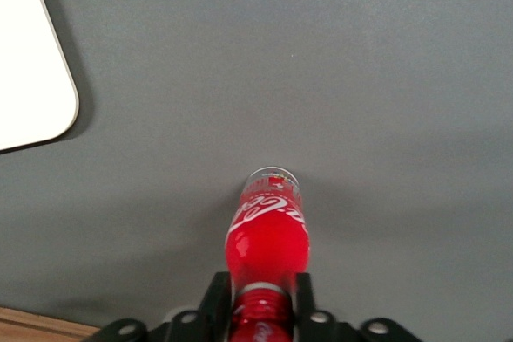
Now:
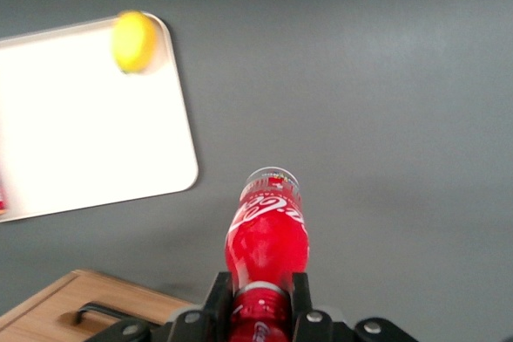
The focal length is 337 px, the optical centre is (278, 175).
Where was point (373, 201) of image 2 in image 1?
[406, 139]
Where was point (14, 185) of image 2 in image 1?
out of view
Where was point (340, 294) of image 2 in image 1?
[351, 299]
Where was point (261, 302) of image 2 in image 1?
moved
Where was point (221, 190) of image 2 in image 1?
[127, 131]
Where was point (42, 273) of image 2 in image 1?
out of view
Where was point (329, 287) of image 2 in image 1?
[332, 289]
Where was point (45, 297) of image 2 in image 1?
out of view
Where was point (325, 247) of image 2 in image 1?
[323, 224]
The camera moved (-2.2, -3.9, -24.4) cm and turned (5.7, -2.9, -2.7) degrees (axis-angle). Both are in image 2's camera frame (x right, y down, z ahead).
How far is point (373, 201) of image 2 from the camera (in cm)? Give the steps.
In image 1: (406, 139)
Lens distortion: small
With the camera's turn undone = (406, 139) rotated by (-5.7, 2.9, 2.7) degrees = (426, 179)
Disparity in x = 426 - 373 = 53 px
Pixels from centre = 426 - 278 = 148 px
Depth = (focal length * move right - pixels from centre * move ahead) / disparity = (337 * (-2.2) - 148 * (-24.4)) / 53 = (-741.4 - (-3611.2)) / 53 = 2869.8 / 53 = 54.1 cm
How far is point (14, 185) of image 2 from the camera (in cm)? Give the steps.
In image 1: out of view, so can't triangulate
Depth ≈ 53.5 cm
